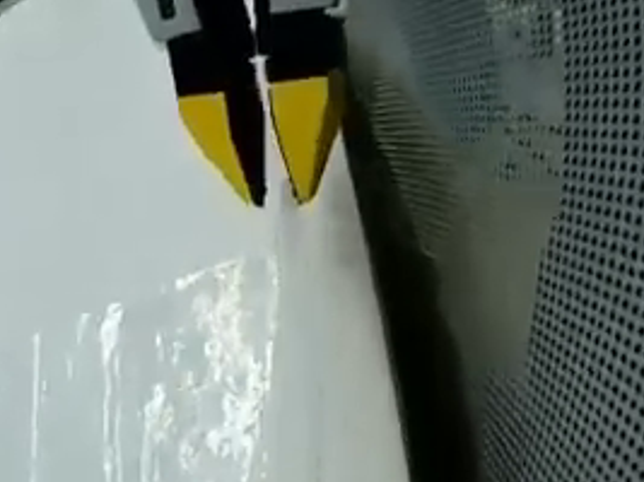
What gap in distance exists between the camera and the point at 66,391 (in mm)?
222

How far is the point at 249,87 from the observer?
0.177 m

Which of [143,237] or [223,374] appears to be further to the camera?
[143,237]

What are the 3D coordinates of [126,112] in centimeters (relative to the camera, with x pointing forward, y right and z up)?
(33.7, -13.7, 9.4)

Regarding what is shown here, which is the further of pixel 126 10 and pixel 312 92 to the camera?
pixel 126 10

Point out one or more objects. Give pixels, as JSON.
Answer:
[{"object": "clear resealable bag", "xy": [206, 403]}]

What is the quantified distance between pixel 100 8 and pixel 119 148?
0.293 m

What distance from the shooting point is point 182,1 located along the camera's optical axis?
155 millimetres

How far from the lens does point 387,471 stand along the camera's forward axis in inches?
6.32

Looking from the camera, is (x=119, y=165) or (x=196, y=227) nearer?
(x=196, y=227)

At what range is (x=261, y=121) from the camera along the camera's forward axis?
18.6 centimetres

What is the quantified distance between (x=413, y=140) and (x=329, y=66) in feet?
0.249

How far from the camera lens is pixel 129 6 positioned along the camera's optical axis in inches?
18.08

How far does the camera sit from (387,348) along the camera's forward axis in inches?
7.34

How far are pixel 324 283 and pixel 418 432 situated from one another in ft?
0.237

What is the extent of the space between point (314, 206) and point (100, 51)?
315mm

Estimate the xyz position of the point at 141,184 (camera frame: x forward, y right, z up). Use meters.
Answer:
(0.284, -0.105, 0.035)

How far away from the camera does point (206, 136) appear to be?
6.93 inches
